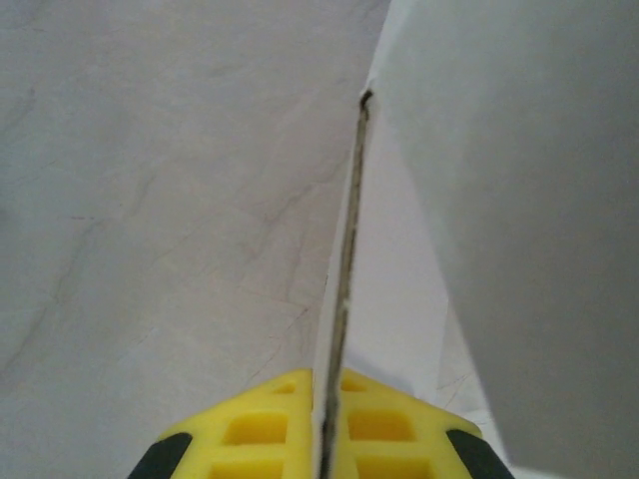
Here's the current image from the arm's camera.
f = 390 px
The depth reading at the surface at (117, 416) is 275 millimetres.
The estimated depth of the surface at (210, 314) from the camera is 306 millimetres.
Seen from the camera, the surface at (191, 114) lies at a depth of 363 millimetres.
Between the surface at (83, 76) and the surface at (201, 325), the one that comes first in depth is the surface at (201, 325).
